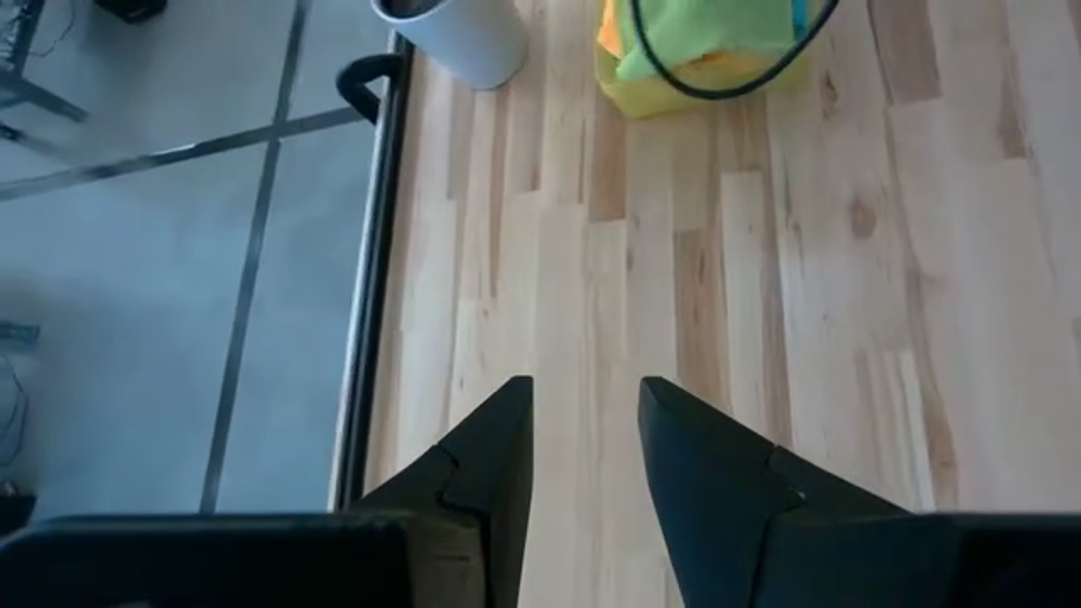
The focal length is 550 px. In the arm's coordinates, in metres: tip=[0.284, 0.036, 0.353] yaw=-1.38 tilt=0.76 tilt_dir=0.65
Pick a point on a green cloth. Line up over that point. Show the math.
Green cloth: at (696, 27)
Spot straight below the gripper: (741, 466)
Gap right in the picture ~ 0.011 m, ignoring height (the point only appears left of the landing spot because of the viewpoint)
Gap up in the picture ~ 0.352 m
Picture right, in the arm's axes = (cos(yaw), sin(yaw)) = (cos(-1.38), sin(-1.38)) = (0.190, -0.982)
Picture up, in the arm's axes = (-sin(yaw), cos(yaw)) = (0.982, 0.190)
Move = gap right * picture right + gap up * picture up = 0.011 * (0.190, -0.982) + 0.352 * (0.982, 0.190) = (0.348, 0.056) m
New position = tip + move = (0.284, 0.036) + (0.348, 0.056) = (0.632, 0.092) m
Length of the move = sqrt(0.348**2 + 0.056**2) = 0.352 m
Lined up before moving (within 0.02 m)? 0.352 >= 0.02, so no
